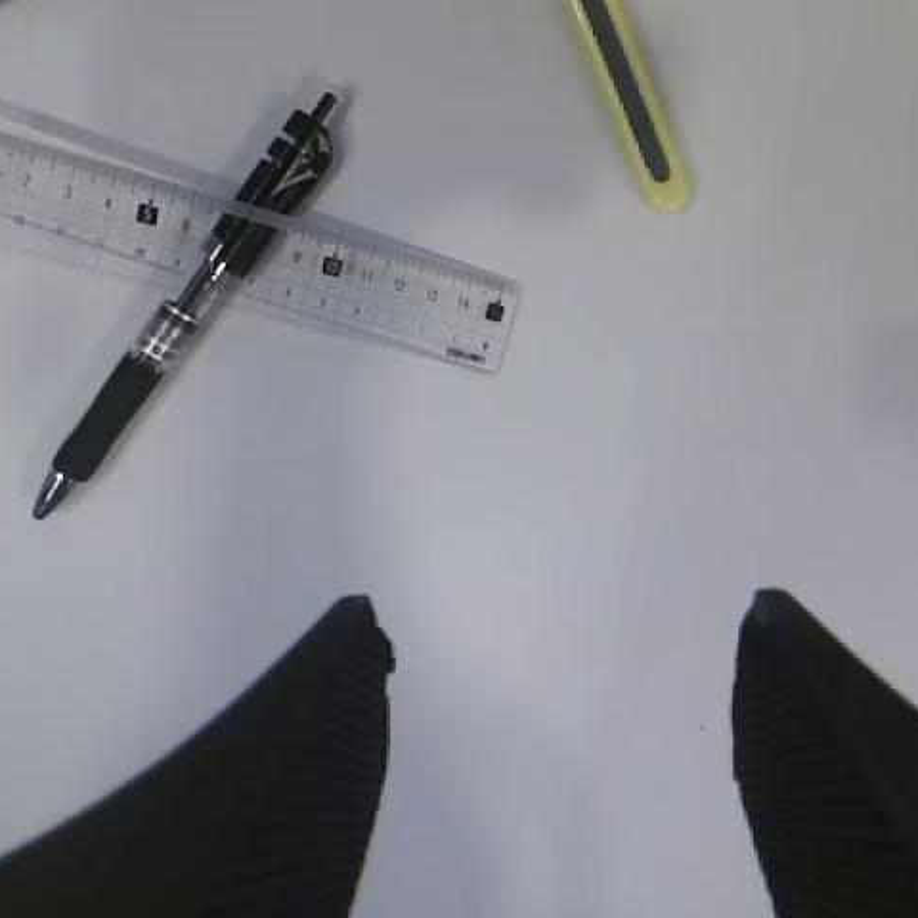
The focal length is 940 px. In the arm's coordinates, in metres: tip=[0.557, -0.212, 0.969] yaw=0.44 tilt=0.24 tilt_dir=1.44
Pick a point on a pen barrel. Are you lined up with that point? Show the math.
Pen barrel: pixel (131, 383)
Spot straight below the gripper: (473, 377)
Gap right in the picture ≈ -0.098 m
Gap up in the picture ≈ 0.002 m
Picture right, in the arm's axes = (cos(yaw), sin(yaw)) = (cos(0.44), sin(0.44)) = (0.905, 0.426)
Picture up, in the arm's axes = (-sin(yaw), cos(yaw)) = (-0.426, 0.905)
Move = gap right · picture right + gap up · picture up = -0.098 · (0.905, 0.426) + 0.002 · (-0.426, 0.905) = (-0.090, -0.040) m
New position = tip + move = (0.557, -0.212) + (-0.090, -0.040) = (0.467, -0.252) m
Length of the move = √((-0.090)² + (-0.040)²) = 0.098 m
Lined up (within 0.02 m)? 0.098 ≥ 0.02, so no
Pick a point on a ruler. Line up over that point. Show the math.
Ruler: pixel (29, 196)
Spot straight below the gripper: (473, 377)
Gap right in the picture ≈ -0.117 m
Gap up in the picture ≈ 0.054 m
Picture right, in the arm's axes = (cos(yaw), sin(yaw)) = (cos(0.44), sin(0.44)) = (0.905, 0.426)
Picture up, in the arm's axes = (-sin(yaw), cos(yaw)) = (-0.426, 0.905)
Move = gap right · picture right + gap up · picture up = -0.117 · (0.905, 0.426) + 0.054 · (-0.426, 0.905) = (-0.129, -0.001) m
New position = tip + move = (0.557, -0.212) + (-0.129, -0.001) = (0.428, -0.213) m
Length of the move = √((-0.129)² + (-0.001)²) = 0.129 m
Lined up to begin with (within 0.02 m)? 0.129 ≥ 0.02, so no
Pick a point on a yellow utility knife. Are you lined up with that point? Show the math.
Yellow utility knife: pixel (620, 65)
Spot straight below the gripper: (473, 377)
Gap right in the picture ≈ 0.044 m
Gap up in the picture ≈ 0.092 m
Picture right, in the arm's axes = (cos(yaw), sin(yaw)) = (cos(0.44), sin(0.44)) = (0.905, 0.426)
Picture up, in the arm's axes = (-sin(yaw), cos(yaw)) = (-0.426, 0.905)
Move = gap right · picture right + gap up · picture up = 0.044 · (0.905, 0.426) + 0.092 · (-0.426, 0.905) = (0.001, 0.102) m
New position = tip + move = (0.557, -0.212) + (0.001, 0.102) = (0.558, -0.110) m
Length of the move = √(0.001² + 0.102²) = 0.102 m
Lined up (within 0.02 m)? 0.102 ≥ 0.02, so no
